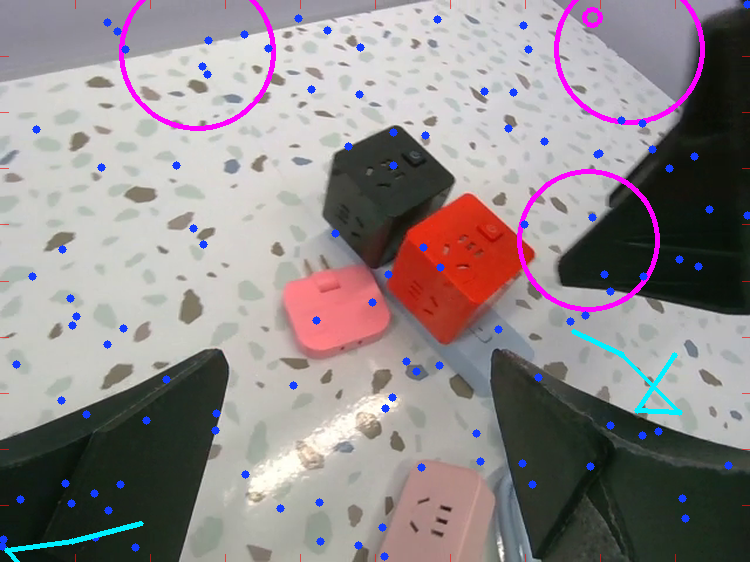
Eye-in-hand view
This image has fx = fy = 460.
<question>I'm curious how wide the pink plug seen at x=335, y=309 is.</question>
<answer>2.5 inches</answer>
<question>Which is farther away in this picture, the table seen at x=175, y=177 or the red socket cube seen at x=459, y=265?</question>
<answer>The table</answer>
